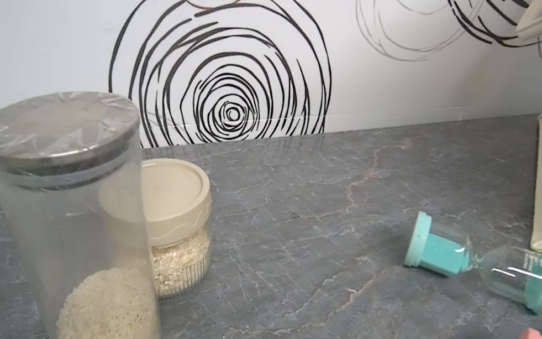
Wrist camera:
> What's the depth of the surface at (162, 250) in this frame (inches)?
roughly 9.8 inches
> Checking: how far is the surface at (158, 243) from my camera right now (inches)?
roughly 9.6 inches
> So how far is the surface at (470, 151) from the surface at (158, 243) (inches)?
roughly 17.4 inches
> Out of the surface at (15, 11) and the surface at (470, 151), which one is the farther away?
the surface at (470, 151)
